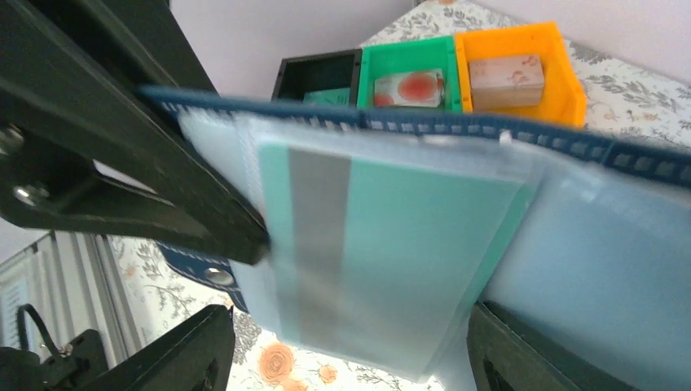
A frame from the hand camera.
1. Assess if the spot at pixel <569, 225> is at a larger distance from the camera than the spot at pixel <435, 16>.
no
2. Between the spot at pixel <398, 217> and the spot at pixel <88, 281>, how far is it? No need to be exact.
About 558 mm.
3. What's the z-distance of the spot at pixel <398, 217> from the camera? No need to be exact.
75 mm, roughly.
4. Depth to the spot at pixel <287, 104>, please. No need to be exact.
Roughly 68 mm.
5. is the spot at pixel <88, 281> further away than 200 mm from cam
yes
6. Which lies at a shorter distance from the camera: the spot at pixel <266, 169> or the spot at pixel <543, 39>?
Going with the spot at pixel <266, 169>.
